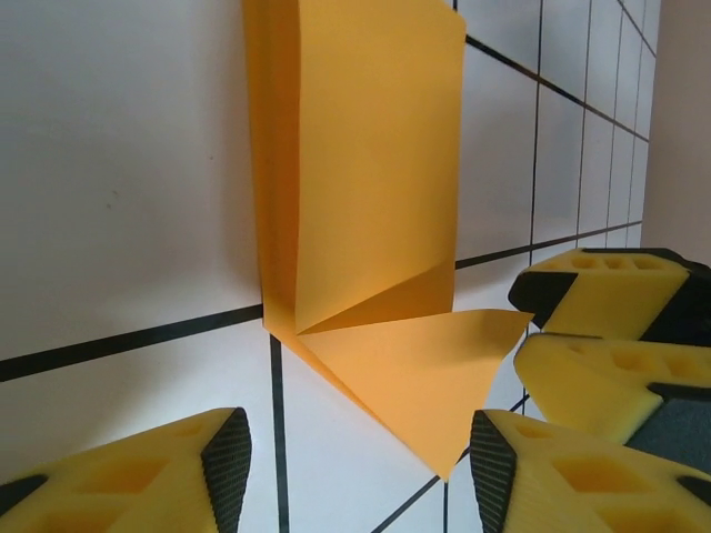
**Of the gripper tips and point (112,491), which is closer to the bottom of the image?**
Point (112,491)

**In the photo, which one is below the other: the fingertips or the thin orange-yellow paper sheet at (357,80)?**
The fingertips

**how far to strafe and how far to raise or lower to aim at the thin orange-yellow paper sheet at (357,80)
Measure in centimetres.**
Left by 0.1 cm and up by 6.5 cm

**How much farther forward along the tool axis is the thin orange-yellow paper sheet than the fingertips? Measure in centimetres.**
About 7.4 cm

